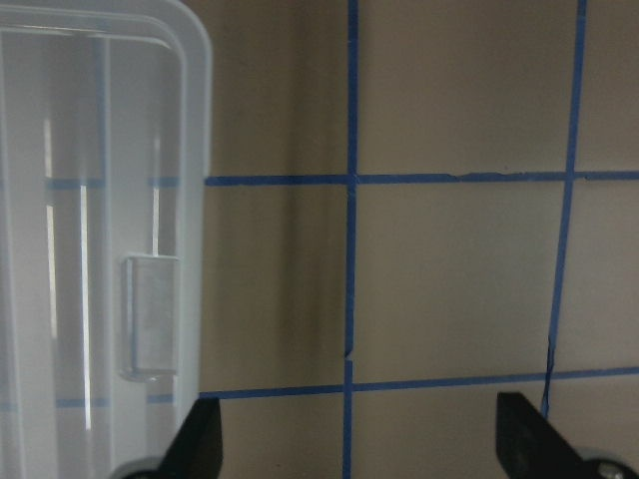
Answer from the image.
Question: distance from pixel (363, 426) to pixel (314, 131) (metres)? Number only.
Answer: 0.340

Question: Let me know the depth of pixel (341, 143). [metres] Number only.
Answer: 0.473

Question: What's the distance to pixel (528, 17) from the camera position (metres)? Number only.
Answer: 0.464

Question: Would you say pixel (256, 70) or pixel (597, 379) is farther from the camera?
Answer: pixel (597, 379)

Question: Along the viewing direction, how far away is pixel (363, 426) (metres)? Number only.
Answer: 0.540

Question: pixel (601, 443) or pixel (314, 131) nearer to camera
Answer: pixel (314, 131)

